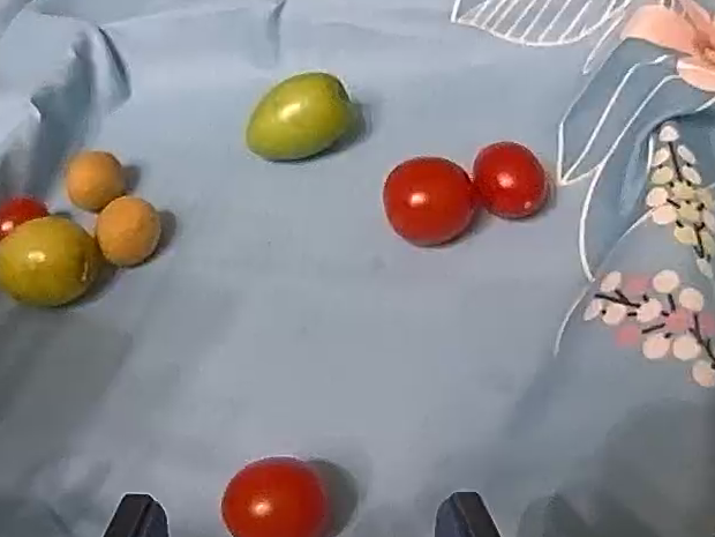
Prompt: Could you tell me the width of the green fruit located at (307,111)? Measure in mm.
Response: Around 45 millimetres.

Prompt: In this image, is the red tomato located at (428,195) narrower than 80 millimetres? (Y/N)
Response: Y.

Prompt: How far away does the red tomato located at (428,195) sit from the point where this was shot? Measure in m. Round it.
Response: Around 0.23 metres.

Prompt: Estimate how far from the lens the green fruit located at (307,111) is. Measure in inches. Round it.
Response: Around 11 inches.

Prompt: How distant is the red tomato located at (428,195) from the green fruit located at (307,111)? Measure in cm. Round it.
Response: Around 7 centimetres.

